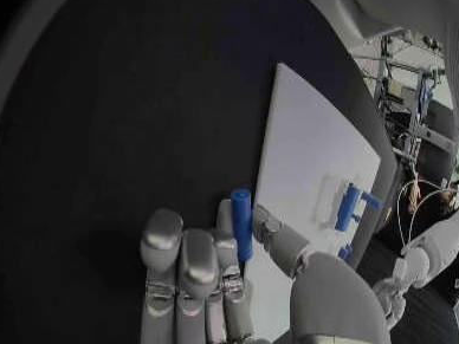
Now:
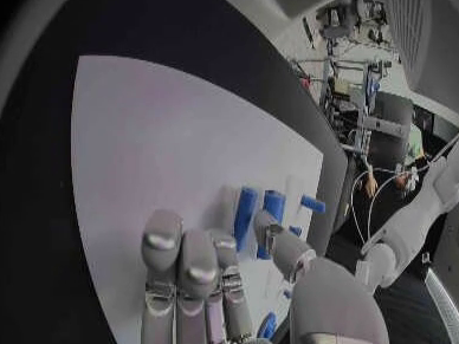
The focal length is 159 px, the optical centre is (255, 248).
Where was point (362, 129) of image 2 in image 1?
[413, 136]
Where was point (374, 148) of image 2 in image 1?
[422, 158]
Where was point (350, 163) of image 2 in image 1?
[399, 168]
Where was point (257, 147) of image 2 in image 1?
[344, 150]
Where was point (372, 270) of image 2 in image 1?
[408, 268]
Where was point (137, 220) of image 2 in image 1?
[284, 181]
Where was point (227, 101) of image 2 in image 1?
[335, 116]
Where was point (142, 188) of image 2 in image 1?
[291, 161]
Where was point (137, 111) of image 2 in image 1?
[297, 112]
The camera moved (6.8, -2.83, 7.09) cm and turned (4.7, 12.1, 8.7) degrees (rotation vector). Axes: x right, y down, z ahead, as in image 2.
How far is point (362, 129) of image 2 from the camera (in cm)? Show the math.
Match in image 1: (413, 136)
Lens distortion: too large to triangulate
Depth by eye ~ 93.1 cm
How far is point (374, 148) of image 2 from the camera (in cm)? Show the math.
Match in image 1: (422, 158)
Lens distortion: too large to triangulate
Depth by eye ~ 94.2 cm
